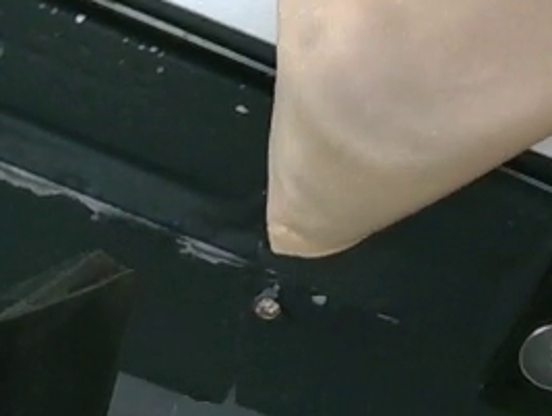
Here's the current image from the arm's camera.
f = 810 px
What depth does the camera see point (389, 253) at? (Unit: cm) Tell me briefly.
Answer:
Point (389, 253) appears at a camera distance of 27.7 cm.
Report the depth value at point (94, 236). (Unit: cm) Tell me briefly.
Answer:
The range from the camera to point (94, 236) is 29.5 cm.
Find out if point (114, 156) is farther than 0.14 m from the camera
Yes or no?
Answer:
Yes
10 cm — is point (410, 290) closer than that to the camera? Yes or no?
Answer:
No
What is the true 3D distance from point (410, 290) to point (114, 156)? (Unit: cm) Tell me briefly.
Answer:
The segment joining point (410, 290) and point (114, 156) has a length of 11.1 cm.
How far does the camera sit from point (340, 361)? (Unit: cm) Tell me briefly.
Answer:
From the viewpoint of this photo, point (340, 361) is 30.2 cm away.
